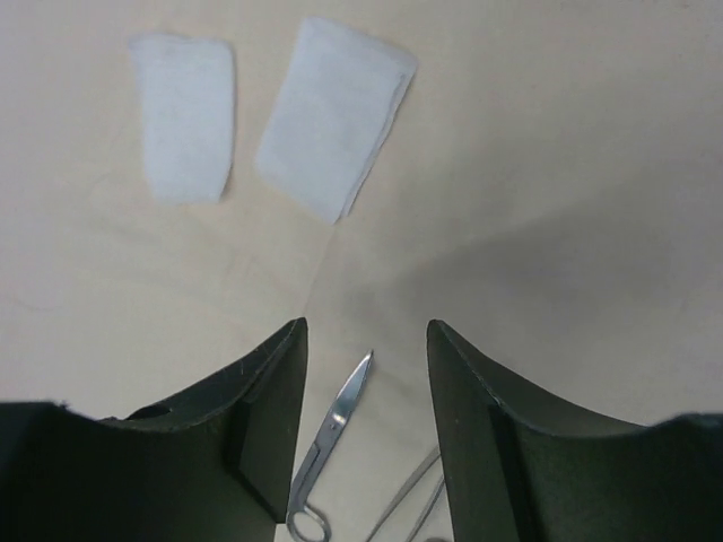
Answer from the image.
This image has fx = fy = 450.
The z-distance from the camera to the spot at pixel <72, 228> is 25.2 cm.
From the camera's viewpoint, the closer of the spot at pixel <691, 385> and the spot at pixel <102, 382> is the spot at pixel <691, 385>.
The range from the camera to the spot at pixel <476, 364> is 10.2 cm.
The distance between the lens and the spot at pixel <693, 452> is 3.3 cm.
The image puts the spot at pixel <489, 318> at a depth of 17.6 cm.
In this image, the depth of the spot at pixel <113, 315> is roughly 26.0 cm.
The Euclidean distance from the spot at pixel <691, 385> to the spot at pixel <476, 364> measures 10.5 cm.
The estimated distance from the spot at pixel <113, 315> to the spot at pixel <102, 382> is 5.3 cm.
